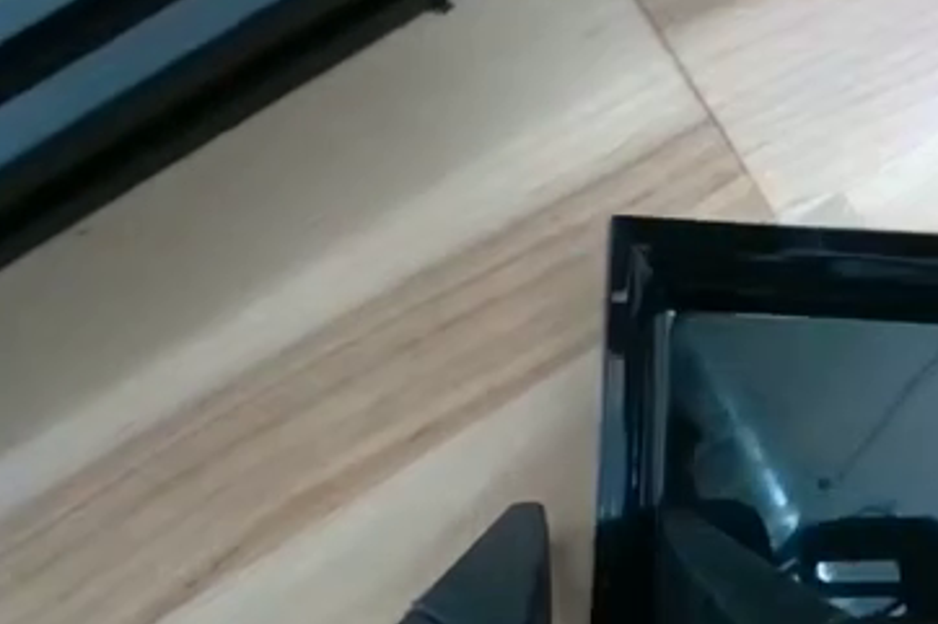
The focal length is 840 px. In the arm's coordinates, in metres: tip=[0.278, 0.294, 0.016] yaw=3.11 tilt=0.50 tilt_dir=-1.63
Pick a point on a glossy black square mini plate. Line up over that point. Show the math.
Glossy black square mini plate: pixel (856, 444)
Spot straight below the gripper: (613, 544)
Error right in the picture ≈ 0.031 m
Error up in the picture ≈ 0.012 m
Picture right, in the arm's axes = (cos(yaw), sin(yaw)) = (cos(3.11), sin(3.11)) = (-1.000, 0.032)
Picture up, in the arm's axes = (-sin(yaw), cos(yaw)) = (-0.032, -1.000)
Move = error right × picture right + error up × picture up = 0.031 × (-1.000, 0.032) + 0.012 × (-0.032, -1.000) = (-0.031, -0.011) m
Target = tip + move = (0.278, 0.294) + (-0.031, -0.011) = (0.247, 0.283) m
Length of the move = √((-0.031)² + (-0.011)²) = 0.033 m
Lined up already (within 0.02 m)? 0.033 ≥ 0.02, so no
